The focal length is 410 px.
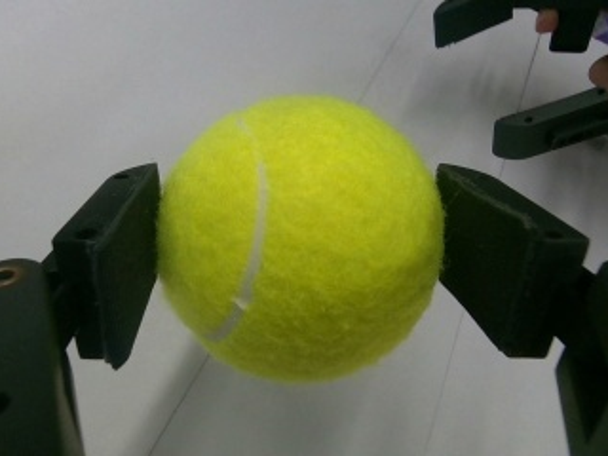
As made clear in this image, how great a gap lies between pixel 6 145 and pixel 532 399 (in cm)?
26.2

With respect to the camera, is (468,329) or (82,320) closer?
(82,320)

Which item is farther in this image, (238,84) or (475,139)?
(475,139)

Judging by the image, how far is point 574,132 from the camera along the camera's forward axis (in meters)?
0.18

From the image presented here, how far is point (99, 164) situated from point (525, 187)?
0.781 ft

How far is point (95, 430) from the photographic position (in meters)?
0.14

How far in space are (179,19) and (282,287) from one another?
8.94 inches

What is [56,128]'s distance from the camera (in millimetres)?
186

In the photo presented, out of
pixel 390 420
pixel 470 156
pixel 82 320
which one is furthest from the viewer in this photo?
pixel 470 156

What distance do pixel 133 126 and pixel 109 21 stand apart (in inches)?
3.15

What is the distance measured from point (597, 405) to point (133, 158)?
7.34 inches

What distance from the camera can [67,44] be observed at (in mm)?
212

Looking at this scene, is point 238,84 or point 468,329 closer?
point 468,329

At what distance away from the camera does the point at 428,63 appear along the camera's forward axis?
0.959 ft

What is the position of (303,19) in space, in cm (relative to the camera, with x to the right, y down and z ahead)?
(-0.1, -14.1, 27.9)

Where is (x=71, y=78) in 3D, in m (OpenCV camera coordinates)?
(-0.120, -0.077, 0.202)

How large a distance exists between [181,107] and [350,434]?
17.4cm

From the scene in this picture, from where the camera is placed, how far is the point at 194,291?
88mm

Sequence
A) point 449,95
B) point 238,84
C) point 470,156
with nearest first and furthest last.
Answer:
point 238,84, point 470,156, point 449,95

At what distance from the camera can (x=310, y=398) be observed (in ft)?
0.53

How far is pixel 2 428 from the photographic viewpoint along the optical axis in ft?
0.14

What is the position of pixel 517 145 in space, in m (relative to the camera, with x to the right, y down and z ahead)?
(0.092, -0.036, 0.185)

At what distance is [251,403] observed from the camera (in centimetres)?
15.5
